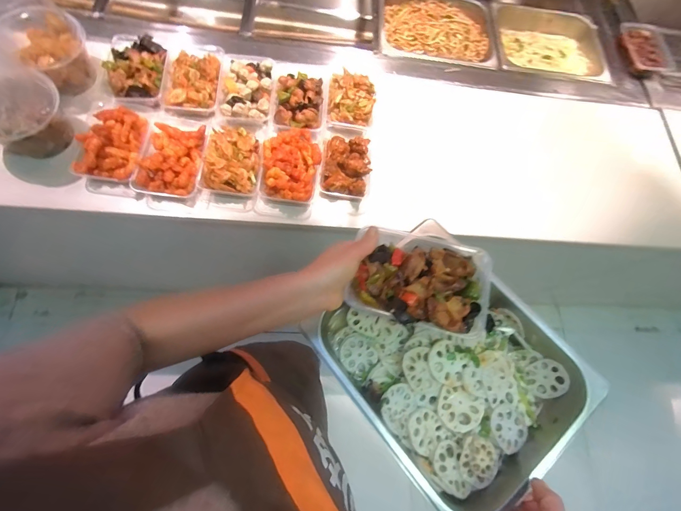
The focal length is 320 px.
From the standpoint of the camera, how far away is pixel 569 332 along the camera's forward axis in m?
1.641

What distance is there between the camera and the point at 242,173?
1.983 feet

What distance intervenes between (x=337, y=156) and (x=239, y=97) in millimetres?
239

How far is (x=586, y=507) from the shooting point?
1481 mm

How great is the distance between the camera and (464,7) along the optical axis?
3.331 ft

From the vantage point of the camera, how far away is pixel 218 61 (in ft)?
2.297

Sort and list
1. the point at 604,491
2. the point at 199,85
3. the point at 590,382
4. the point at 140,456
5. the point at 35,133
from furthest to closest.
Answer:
1. the point at 604,491
2. the point at 199,85
3. the point at 35,133
4. the point at 590,382
5. the point at 140,456

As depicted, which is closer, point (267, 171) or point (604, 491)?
point (267, 171)

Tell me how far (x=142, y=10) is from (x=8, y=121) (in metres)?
0.719

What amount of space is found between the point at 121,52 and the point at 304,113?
422 mm

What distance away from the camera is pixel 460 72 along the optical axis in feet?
2.784

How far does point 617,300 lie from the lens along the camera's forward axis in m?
1.681

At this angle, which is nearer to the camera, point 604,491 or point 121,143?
point 121,143

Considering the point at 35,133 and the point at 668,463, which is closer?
the point at 35,133

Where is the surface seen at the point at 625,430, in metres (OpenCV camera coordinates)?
(1.402, 0.862, 1.568)

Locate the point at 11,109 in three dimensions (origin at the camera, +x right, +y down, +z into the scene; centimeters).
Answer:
(-58.1, -25.9, 56.3)

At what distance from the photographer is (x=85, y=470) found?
0.146 meters

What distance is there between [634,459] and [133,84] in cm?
242.0

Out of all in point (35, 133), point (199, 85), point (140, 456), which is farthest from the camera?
point (199, 85)

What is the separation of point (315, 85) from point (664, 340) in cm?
221.7

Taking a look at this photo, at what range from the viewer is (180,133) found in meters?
0.607

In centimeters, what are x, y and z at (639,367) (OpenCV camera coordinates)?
(158.5, 59.4, 168.9)

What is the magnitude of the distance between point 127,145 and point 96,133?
0.164 ft
